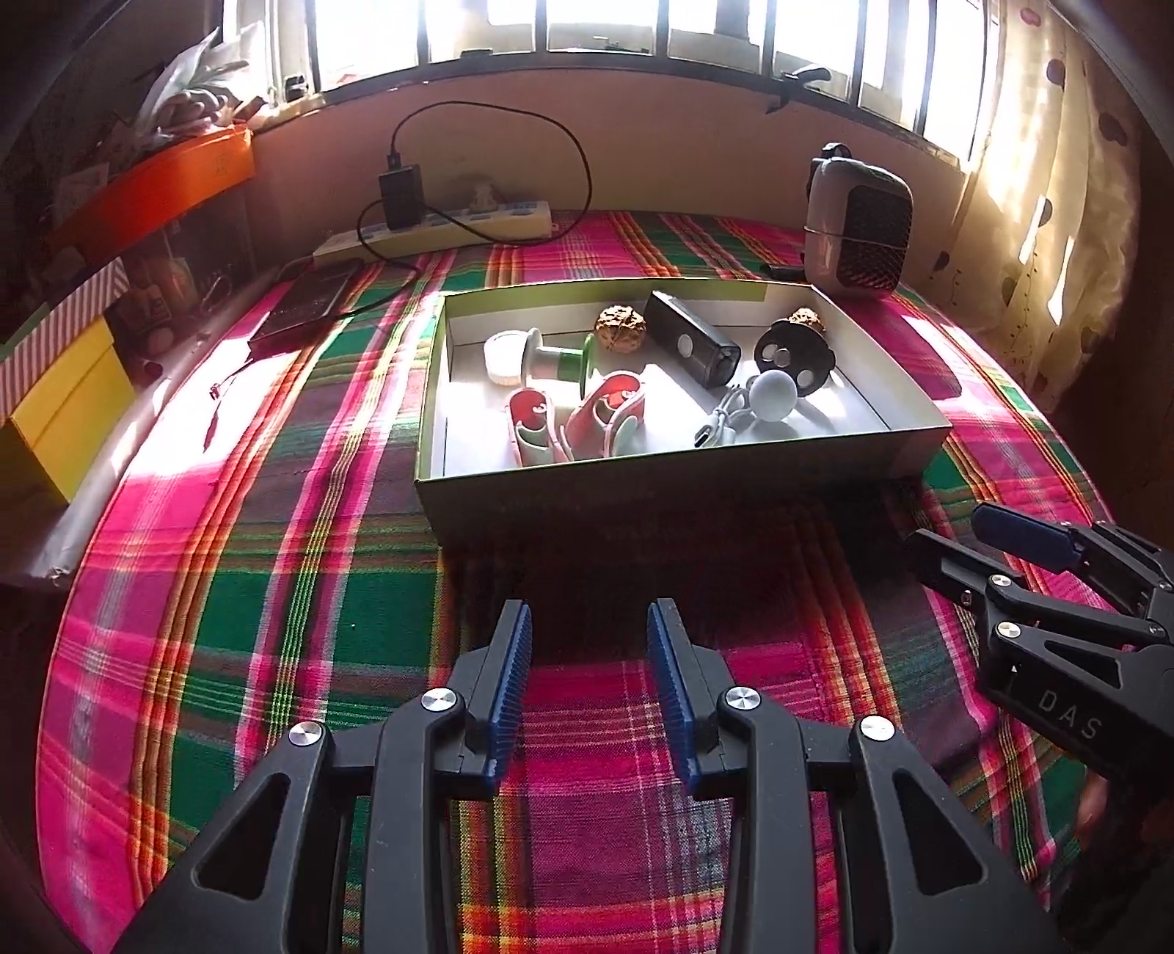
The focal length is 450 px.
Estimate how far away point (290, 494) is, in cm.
18.0
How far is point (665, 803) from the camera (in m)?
0.107
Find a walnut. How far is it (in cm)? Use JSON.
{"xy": [621, 326], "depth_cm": 22.8}
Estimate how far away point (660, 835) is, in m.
0.101
